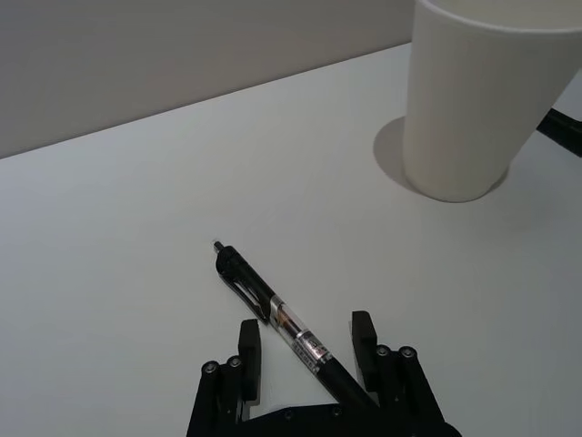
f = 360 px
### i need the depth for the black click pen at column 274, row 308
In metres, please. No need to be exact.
I'd estimate 0.18 m.

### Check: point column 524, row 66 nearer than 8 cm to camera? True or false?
false

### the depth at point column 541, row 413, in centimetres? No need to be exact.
15 cm or so.

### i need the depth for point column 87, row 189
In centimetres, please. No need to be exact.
Its depth is about 25 cm.

